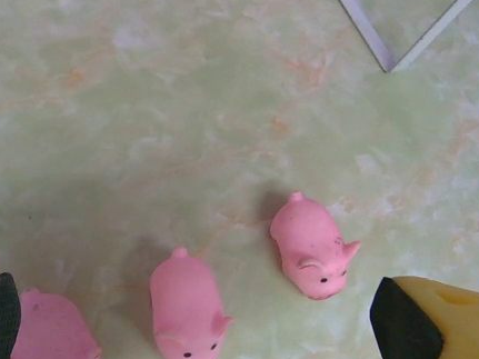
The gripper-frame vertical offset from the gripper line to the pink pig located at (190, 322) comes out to 7.9 cm down.
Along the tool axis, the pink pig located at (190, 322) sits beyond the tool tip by 4.7 cm.
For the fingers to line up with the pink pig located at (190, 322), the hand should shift 0.3 cm left.
